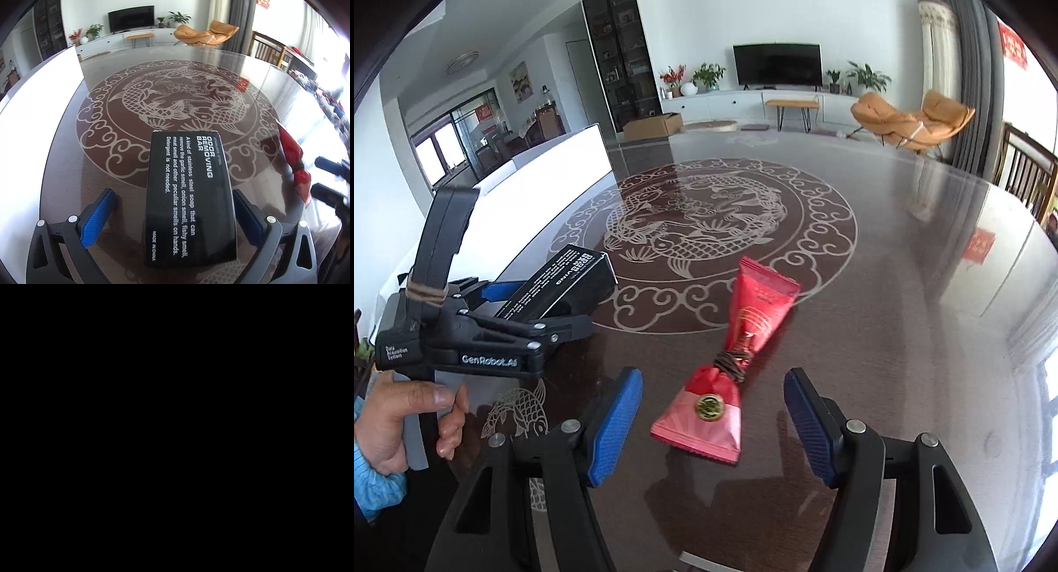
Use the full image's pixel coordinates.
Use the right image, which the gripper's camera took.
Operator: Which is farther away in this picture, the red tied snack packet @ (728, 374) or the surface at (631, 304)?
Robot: The surface at (631, 304).
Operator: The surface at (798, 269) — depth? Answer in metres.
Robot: About 0.198 m.
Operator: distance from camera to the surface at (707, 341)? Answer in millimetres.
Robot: About 168 mm.
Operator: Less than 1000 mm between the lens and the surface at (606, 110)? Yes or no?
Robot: No.
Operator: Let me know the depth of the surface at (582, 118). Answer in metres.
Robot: About 3.303 m.
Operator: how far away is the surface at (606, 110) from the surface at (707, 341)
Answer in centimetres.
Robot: About 461.4 cm.
